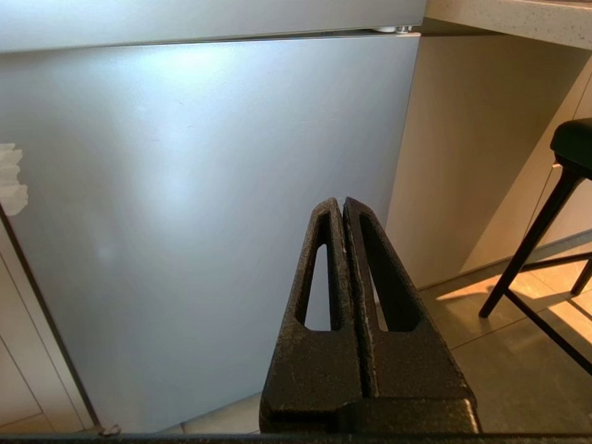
**Question:** Of the two, the spot at (527, 127) and the spot at (468, 241), which one is farther back?
**Answer:** The spot at (468, 241)

**Question:** Is the spot at (388, 68) more distant from the camera than 100 cm?
**Answer:** No

**Question:** what depth is the tiled floor at pixel (528, 364) at
**Answer:** 107.6 cm

**Question:** Length of the straight line joining the tiled floor at pixel (528, 364) and the spot at (388, 68)?
**Answer:** 92.4 cm

**Question:** How far away from the viewer does the spot at (75, 272) sit?
**Answer:** 59.5 cm

**Question:** What's the camera depth reading for the spot at (16, 388)?
**Answer:** 75.6 cm

